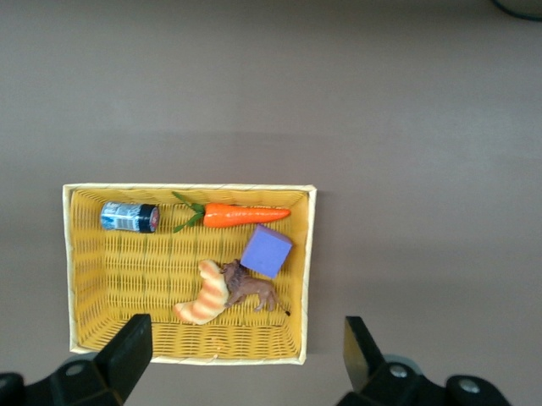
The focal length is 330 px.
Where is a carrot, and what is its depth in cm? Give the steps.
Position in the image: (217, 215)
Endpoints: (195, 211), (289, 209)
Span in the image = √((289 - 195)² + (211 - 209)²) = 94 px
Actual span ≈ 15.7 cm
Depth = focal length × actual span / span in the image = 330 × 15.7 / 94 = 55.1 cm
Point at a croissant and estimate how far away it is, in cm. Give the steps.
Position in the image: (198, 312)
Endpoints: (190, 322), (219, 272)
Span in the image = √((219 - 190)² + (322 - 272)²) = 58 px
Actual span ≈ 10.0 cm
Depth = focal length × actual span / span in the image = 330 × 10.0 / 58 = 56.9 cm
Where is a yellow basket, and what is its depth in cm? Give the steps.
Position in the image: (124, 274)
Endpoints: (68, 273), (308, 275)
Span in the image = √((308 - 68)² + (275 - 273)²) = 240 px
Actual span ≈ 38.3 cm
Depth = focal length × actual span / span in the image = 330 × 38.3 / 240 = 52.7 cm
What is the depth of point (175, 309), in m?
0.566
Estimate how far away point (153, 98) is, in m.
0.550
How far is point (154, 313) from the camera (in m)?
0.586
